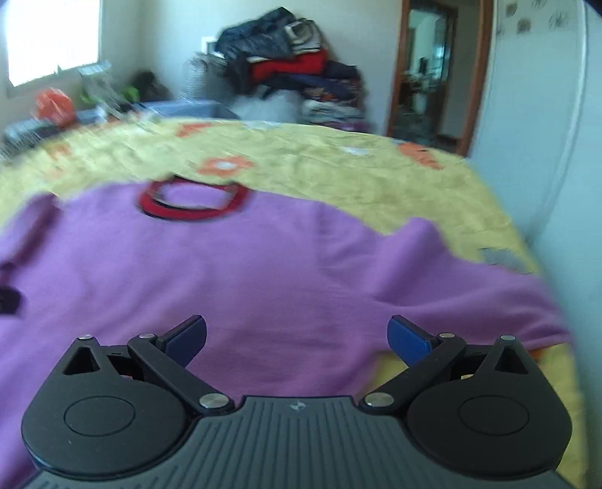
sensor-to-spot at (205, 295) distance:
221 mm
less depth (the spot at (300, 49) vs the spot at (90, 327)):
the spot at (90, 327)
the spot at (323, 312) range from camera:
210 mm
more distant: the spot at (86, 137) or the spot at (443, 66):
the spot at (443, 66)
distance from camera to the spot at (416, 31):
2649 mm
